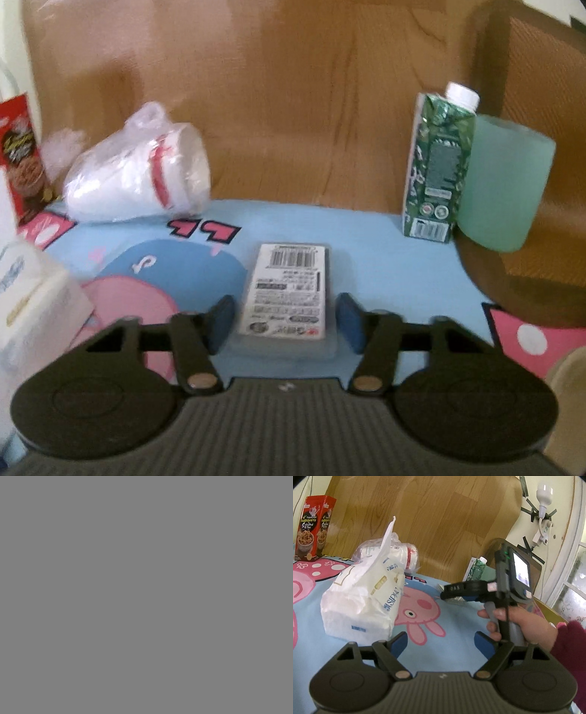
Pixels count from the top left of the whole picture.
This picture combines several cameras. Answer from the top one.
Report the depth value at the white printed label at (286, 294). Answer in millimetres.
163
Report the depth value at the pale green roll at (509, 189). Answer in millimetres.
173
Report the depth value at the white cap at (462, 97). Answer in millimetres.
167
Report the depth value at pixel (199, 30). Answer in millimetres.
227
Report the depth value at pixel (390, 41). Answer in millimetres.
198
